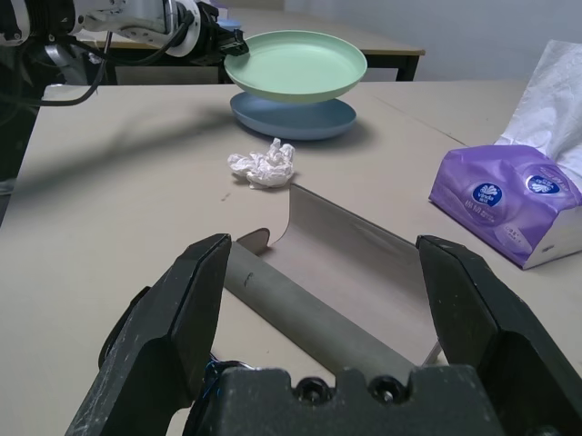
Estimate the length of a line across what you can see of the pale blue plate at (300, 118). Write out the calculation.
Actual span ≈ 17.1 cm
Edges: (233, 112), (354, 123)
Apparent span = √((354 − 233)² + (123 − 112)²) = 121 px
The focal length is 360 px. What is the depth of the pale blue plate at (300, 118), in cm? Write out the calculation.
Depth = focal length × actual span / apparent span = 360 × 17.1 / 121 = 50.9 cm
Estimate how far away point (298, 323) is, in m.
0.222
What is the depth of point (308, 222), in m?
0.301
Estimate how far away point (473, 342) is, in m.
0.086
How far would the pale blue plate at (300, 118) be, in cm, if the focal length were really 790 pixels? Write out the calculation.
Depth = focal length × actual span / apparent span = 790 × 17.1 / 121 = 111.6 cm
